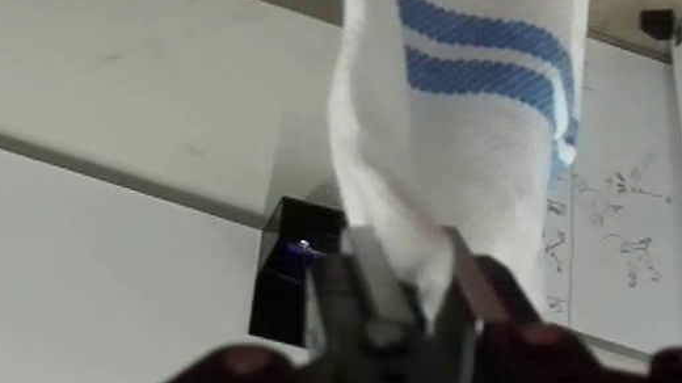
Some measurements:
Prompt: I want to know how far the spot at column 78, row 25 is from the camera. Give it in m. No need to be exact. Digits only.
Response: 1.6

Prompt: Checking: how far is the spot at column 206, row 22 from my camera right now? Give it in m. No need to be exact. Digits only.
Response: 1.7

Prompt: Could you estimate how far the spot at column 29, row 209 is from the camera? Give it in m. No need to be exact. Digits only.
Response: 1.3

